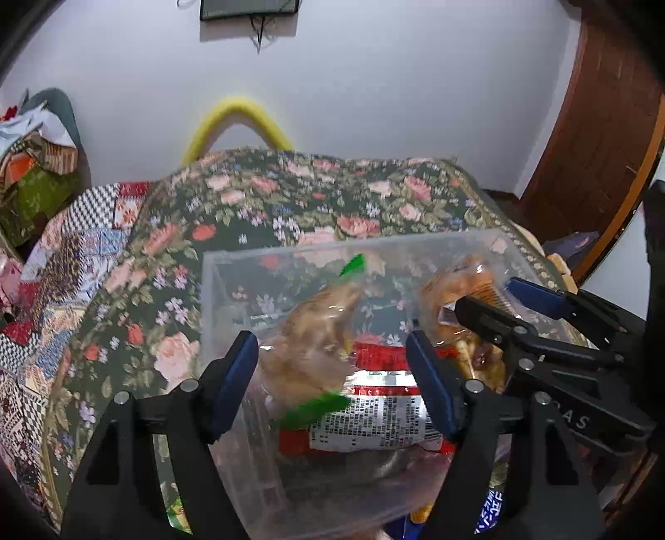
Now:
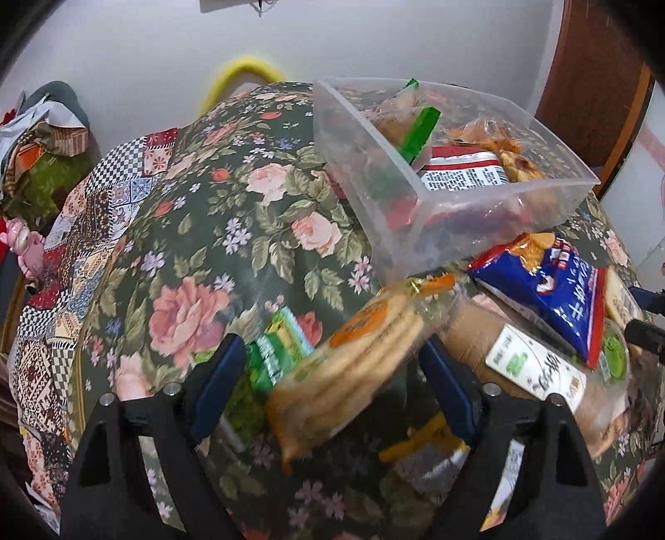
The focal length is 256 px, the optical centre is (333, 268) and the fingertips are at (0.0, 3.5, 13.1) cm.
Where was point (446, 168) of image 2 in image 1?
[361, 391]
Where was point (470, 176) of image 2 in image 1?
[386, 409]
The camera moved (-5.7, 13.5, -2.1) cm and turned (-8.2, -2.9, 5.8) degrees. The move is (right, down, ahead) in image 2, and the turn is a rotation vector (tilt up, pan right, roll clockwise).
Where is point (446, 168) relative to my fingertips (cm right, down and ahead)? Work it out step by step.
Match in image 1: (361, 391)
Lens distortion: too large to triangulate
Depth by eye ≈ 17.4 cm
Right of the camera ≈ 8.8 cm
Down from the camera ≈ -7.8 cm
Offset = (right, down, depth) - fingertips = (8.8, -7.8, 17.4) - (0.0, 3.5, 13.1) = (8.8, -11.3, 4.3) cm
Would closing now pinch that exact spot? no
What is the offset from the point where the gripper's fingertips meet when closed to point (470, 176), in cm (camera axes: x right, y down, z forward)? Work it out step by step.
Match in image 1: (386, 409)
Lens distortion: too large to triangulate
Depth by eye ≈ 16.6 cm
Right of the camera ≈ 10.4 cm
Down from the camera ≈ -7.0 cm
Offset = (right, down, depth) - fingertips = (10.4, -7.0, 16.6) - (0.0, 3.5, 13.1) = (10.4, -10.5, 3.5) cm
Would closing now pinch that exact spot? no
